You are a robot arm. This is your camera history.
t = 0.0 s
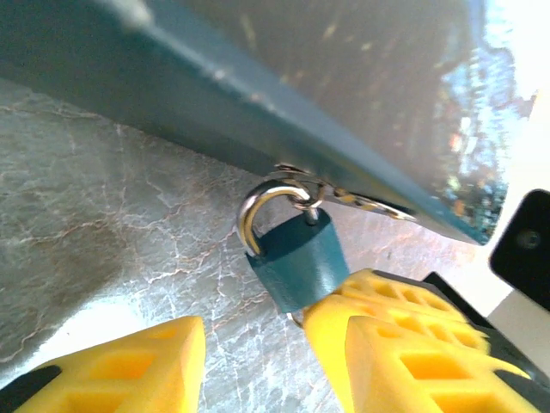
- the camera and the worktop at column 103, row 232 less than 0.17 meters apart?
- Yes
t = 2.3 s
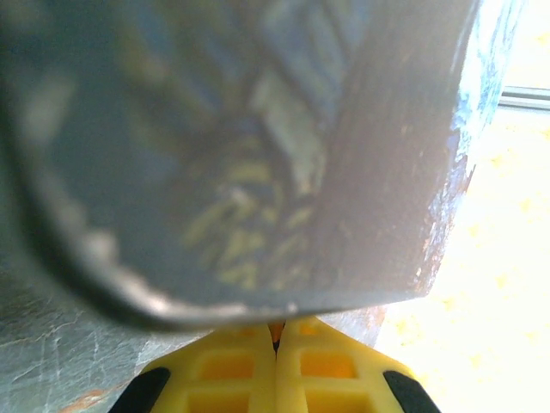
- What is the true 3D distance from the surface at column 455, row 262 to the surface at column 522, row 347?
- About 0.160 meters
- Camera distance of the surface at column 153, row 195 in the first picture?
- About 0.103 meters
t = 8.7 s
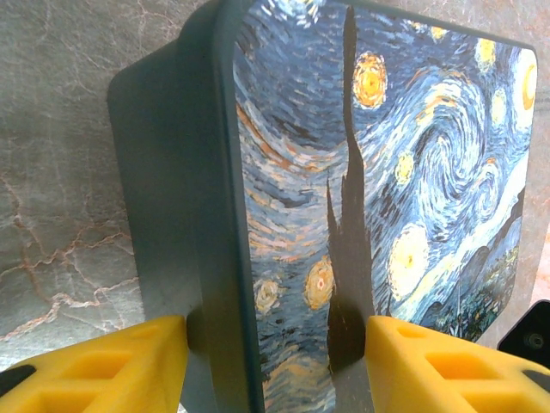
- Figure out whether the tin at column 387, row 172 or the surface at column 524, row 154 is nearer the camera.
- The tin at column 387, row 172
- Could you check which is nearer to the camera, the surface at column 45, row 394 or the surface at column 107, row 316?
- The surface at column 45, row 394
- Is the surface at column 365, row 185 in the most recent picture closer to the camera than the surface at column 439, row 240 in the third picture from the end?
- Yes
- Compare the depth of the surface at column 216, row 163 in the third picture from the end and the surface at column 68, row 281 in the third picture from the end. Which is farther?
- The surface at column 216, row 163 in the third picture from the end
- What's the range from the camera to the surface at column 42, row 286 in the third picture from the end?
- About 0.086 meters
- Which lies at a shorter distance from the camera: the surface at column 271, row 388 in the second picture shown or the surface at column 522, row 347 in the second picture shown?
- The surface at column 271, row 388 in the second picture shown
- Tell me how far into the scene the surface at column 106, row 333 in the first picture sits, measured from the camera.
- About 0.102 meters
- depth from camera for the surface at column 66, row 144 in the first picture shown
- About 0.083 meters
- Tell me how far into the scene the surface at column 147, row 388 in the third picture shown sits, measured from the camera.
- About 0.066 meters
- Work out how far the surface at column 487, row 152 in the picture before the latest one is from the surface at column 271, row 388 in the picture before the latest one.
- About 0.736 meters
